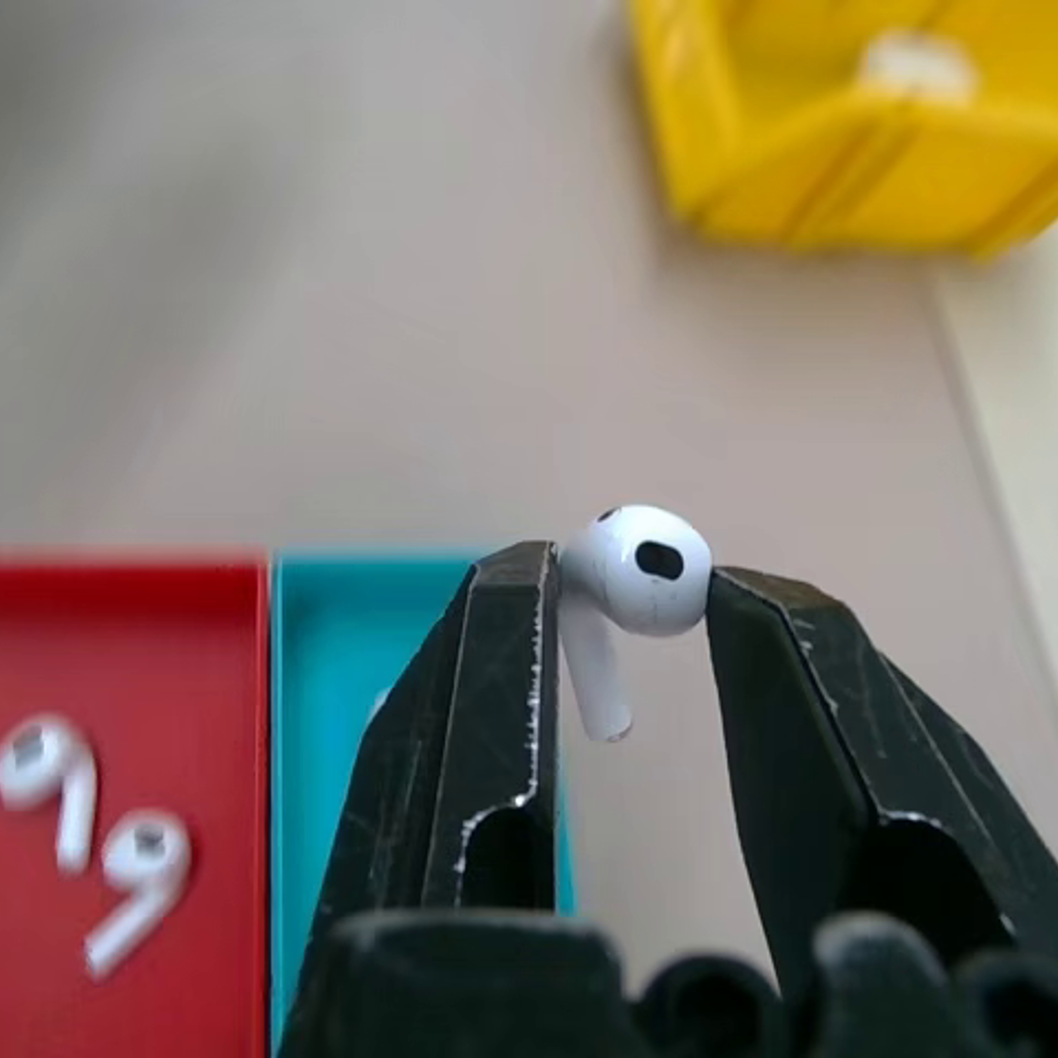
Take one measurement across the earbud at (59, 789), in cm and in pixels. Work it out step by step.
Actual size ≈ 2.9 cm
Opposite edges: (9, 732), (92, 827)
Apparent size = √((92 - 9)² + (827 - 732)²) = 126 px
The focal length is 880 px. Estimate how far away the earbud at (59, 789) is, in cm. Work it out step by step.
Depth = focal length · actual size / apparent size = 880 · 2.9 / 126 = 20.3 cm
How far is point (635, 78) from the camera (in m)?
0.356
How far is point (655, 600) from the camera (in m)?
0.098
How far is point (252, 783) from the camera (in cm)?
21.1
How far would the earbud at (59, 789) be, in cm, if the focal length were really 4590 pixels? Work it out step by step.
Depth = focal length · actual size / apparent size = 4590 · 2.9 / 126 = 105.6 cm
